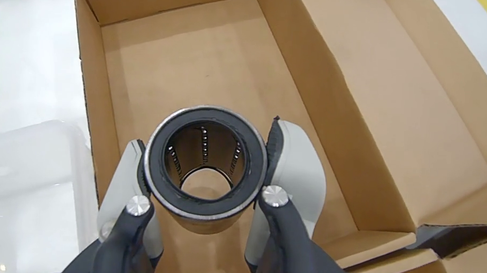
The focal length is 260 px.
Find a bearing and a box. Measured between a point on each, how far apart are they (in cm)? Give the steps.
Bearing: at (203, 204), depth ≈ 10.2 cm
Box: at (203, 46), depth ≈ 30.1 cm
Difference across the image ≈ 13.7 cm
Depth difference = 30.1 - 10.2 = 19.9 cm
Distance = √(difference across the image² + depth difference²) = √(13.7² + 19.9²) = 24.2 cm
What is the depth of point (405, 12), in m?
0.344
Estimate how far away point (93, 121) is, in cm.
20.6
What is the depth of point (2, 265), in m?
0.225
